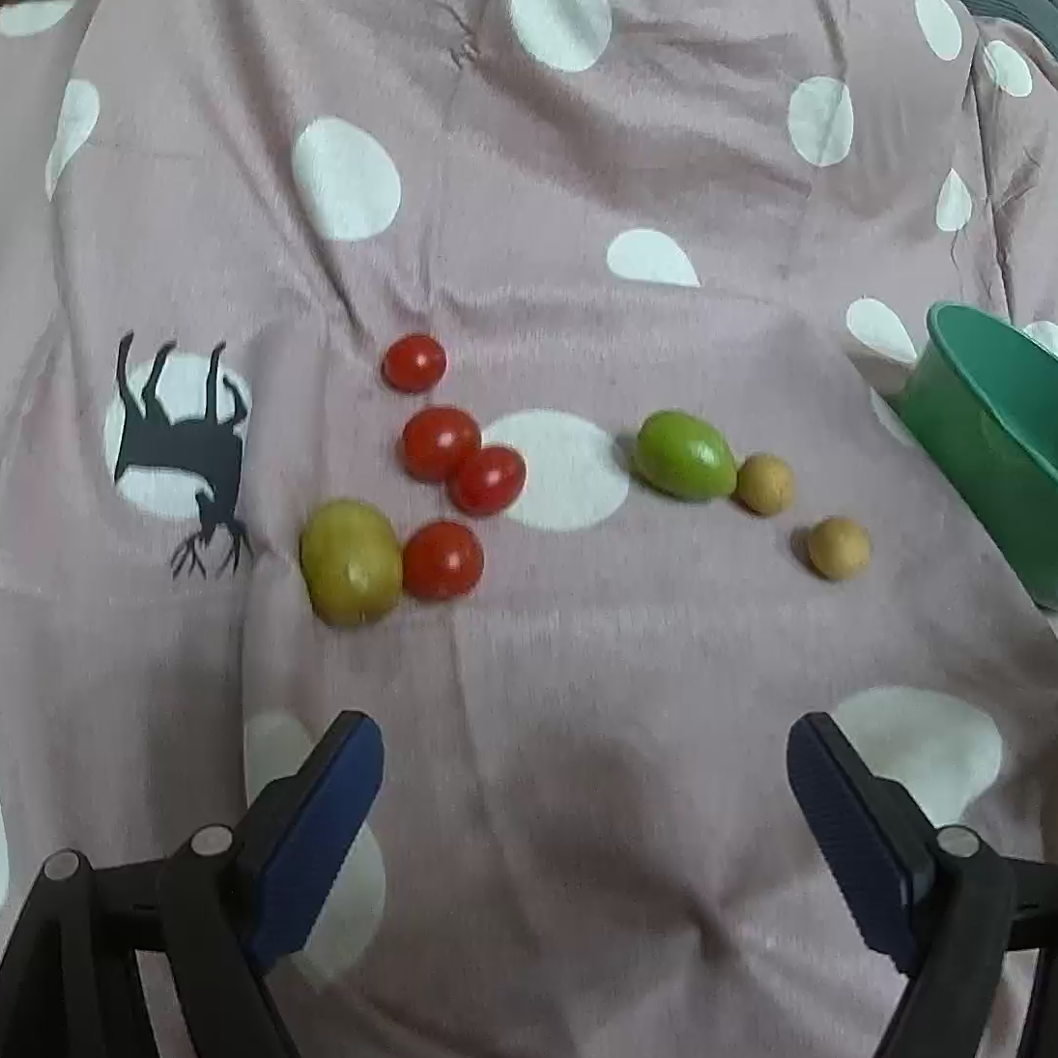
Q1. In actual dimensions, is the green fruit @ <684, 455> or the small yellow-brown fruit @ <840, 547> shorter in length?
A1. small yellow-brown fruit

Q2. Which horizontal direction in the frame leads the yellowish fruit @ <351, 556> to the small yellow-brown fruit @ <840, 547>?
A2. right

Q3. Please say whether the green fruit @ <684, 455> appears left or right of the yellowish fruit @ <351, 556> in the photo.
A3. right

